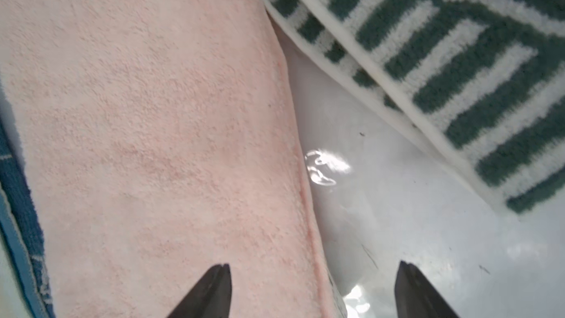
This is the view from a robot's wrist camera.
In the pointing direction, the distance still to close between the jaws and the pink towel at (144, 89) is 7 cm.
To bring the jaws onto the pink towel at (144, 89) vertically in the wrist view, the gripper should travel 4 cm up.
The left/right gap between the gripper fingers and the pink towel at (144, 89) measures 9 cm left.
